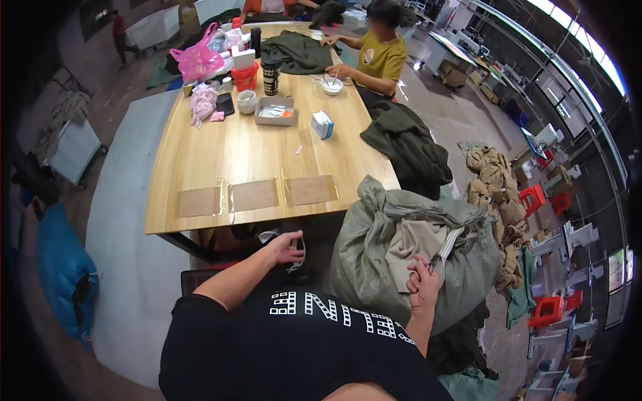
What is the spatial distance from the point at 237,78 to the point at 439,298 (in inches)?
46.14

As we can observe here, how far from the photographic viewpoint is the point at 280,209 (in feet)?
2.201

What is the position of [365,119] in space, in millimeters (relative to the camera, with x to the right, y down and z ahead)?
(185, -405, 923)

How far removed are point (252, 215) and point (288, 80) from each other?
2.463ft

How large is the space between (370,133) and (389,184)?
0.265 metres

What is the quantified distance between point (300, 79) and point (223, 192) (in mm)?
741

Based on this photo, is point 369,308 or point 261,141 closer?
point 369,308

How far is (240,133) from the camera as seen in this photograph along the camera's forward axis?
762 mm

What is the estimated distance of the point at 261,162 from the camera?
72.3 centimetres

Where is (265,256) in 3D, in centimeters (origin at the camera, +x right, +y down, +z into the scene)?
(-14.2, 12.2, 45.4)

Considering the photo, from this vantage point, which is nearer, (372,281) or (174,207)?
(372,281)

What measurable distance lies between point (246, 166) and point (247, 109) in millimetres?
270

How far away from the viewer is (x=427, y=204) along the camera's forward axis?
1.751 feet

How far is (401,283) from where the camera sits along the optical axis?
47.3 centimetres

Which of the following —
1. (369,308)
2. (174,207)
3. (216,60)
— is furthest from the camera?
(216,60)

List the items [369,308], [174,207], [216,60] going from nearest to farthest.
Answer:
[369,308]
[174,207]
[216,60]

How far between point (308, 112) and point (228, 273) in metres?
0.754

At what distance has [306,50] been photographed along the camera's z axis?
1092 mm

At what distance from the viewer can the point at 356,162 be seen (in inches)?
31.42

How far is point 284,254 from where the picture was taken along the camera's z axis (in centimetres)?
52.4

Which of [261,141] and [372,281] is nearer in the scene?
[372,281]

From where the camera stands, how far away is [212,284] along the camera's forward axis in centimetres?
32.4

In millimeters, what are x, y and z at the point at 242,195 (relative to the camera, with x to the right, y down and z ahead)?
(-284, -27, 661)
